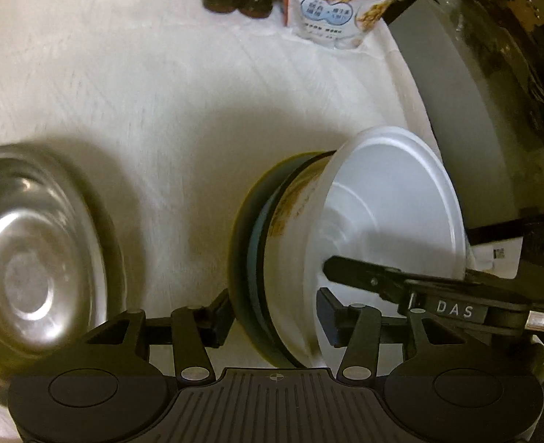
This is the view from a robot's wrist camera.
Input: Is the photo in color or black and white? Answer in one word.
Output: Color
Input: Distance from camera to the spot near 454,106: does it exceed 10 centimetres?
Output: yes
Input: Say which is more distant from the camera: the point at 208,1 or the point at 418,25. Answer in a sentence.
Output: The point at 418,25 is more distant.
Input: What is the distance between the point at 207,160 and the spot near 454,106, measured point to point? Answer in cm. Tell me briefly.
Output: 29.9 centimetres
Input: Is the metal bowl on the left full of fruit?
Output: No, the part of the bowl in view looks empty.
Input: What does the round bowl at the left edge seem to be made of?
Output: Shiny metal
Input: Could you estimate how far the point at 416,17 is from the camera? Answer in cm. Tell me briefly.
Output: Somewhere near 27.5 centimetres.
